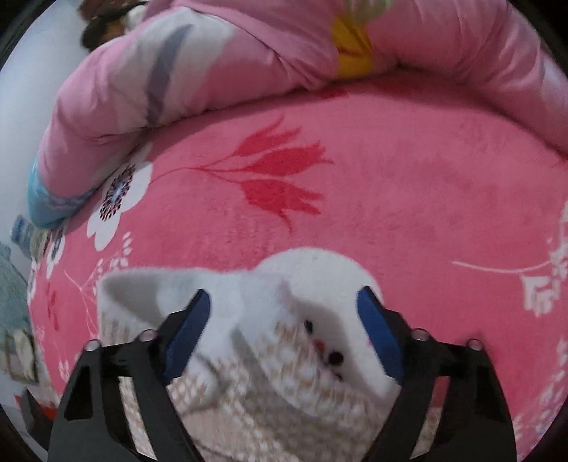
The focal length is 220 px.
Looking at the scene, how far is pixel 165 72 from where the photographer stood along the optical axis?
0.207m

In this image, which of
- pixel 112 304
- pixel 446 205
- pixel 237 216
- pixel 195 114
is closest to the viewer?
pixel 112 304

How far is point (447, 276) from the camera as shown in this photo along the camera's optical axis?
0.413 feet

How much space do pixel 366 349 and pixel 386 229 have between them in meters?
0.090

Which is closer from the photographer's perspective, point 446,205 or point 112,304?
point 112,304

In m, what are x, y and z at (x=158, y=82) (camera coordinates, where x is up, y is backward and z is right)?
(0.221, -0.220, -0.180)

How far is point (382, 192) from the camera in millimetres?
168

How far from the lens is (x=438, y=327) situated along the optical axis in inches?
4.54

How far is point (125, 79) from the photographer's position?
0.642 feet

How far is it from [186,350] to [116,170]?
50.8 cm

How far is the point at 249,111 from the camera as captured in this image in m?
0.268

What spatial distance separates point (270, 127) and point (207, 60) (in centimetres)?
12.6

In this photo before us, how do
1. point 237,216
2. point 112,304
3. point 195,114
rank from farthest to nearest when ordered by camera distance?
1. point 195,114
2. point 237,216
3. point 112,304

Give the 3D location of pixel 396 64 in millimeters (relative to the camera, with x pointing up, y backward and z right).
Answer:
(235, -201, 156)

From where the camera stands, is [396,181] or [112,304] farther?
[396,181]

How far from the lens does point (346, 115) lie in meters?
0.213

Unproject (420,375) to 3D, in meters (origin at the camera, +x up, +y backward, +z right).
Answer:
(-0.046, -0.050, 0.045)

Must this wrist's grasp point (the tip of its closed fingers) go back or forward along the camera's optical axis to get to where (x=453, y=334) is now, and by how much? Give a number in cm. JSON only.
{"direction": "back", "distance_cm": 2.1}

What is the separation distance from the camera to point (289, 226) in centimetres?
18.2

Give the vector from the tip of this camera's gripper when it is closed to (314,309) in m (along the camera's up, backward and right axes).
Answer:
(-0.017, -0.021, 0.022)

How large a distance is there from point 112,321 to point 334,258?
0.184 metres

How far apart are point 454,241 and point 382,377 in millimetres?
115

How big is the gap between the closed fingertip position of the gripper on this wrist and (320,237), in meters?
0.061

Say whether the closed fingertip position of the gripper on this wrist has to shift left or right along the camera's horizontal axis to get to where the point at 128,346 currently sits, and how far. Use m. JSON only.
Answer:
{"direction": "left", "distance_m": 0.061}

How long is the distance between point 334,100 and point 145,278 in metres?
0.277

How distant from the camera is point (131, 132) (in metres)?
0.336

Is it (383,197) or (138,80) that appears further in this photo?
(138,80)
